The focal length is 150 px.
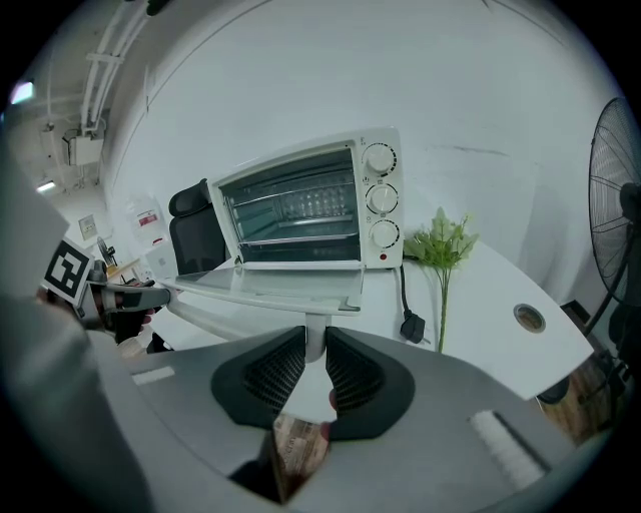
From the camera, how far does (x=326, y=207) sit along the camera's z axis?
50.9 centimetres

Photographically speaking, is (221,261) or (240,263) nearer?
(240,263)

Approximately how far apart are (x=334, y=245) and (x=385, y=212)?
0.421 feet

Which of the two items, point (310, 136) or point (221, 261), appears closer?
point (310, 136)

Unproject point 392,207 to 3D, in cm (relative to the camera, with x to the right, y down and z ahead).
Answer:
(11.9, -7.4, 22.8)

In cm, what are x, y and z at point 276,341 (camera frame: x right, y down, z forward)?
(-2.5, 5.3, 8.0)

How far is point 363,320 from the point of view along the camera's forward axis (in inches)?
8.35

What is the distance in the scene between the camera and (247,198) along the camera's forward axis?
0.39 meters

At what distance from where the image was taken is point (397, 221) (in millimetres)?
239

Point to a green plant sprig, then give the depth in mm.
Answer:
(441,245), 247 mm

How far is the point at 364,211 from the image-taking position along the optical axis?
24.8cm

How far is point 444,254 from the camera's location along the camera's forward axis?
0.25m

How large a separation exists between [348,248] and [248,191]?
1.028ft

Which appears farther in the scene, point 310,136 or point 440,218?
point 310,136

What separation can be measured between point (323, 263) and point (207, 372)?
292 mm

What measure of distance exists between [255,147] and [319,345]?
30.00 inches

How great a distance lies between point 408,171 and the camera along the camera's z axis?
18.34 inches

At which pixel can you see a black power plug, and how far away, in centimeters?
(411, 326), 15.3 centimeters

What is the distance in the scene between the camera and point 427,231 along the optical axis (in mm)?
267
